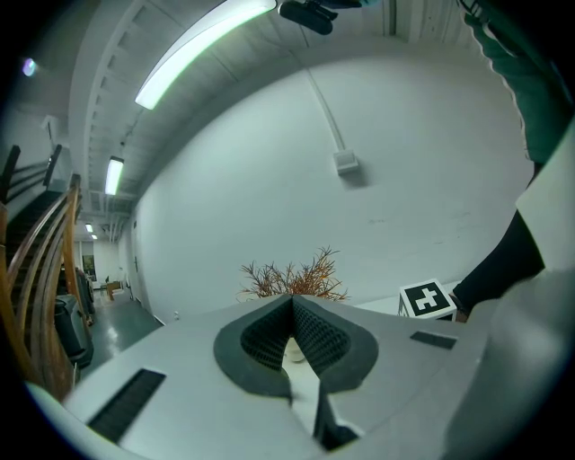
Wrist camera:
1. Tell me how far into the scene the spot at pixel column 176, row 136 sits, measured from the camera.
A. 1.229 metres B. 0.761 metres C. 1.987 metres
A
2. Is the spot at pixel column 307, row 217 nearer than 0.94 metres to the camera or not?
A. Yes B. No
A
3. depth of the spot at pixel column 299, row 201
A. 0.605 metres B. 0.999 metres
A
4. Tell me how far into the scene the spot at pixel column 316, row 188 sits, measured from the camera.
A. 0.577 metres B. 0.814 metres
A
5. What distance separates the spot at pixel column 194, row 260 from the camera?
A. 0.897 metres B. 1.904 metres
A
6. ok so the spot at pixel column 242, row 216 and the spot at pixel column 355, row 172, which one is further away from the camera in this shot
A. the spot at pixel column 355, row 172 B. the spot at pixel column 242, row 216
B
7. How far do you reckon the spot at pixel column 307, row 217 is from the spot at pixel column 316, row 188?
A. 0.136 metres B. 0.245 metres C. 0.442 metres D. 0.076 metres
A
8. Measure the spot at pixel column 194, row 260 to the spot at pixel column 299, row 201, straight line.
A. 0.903 metres B. 1.722 metres
A
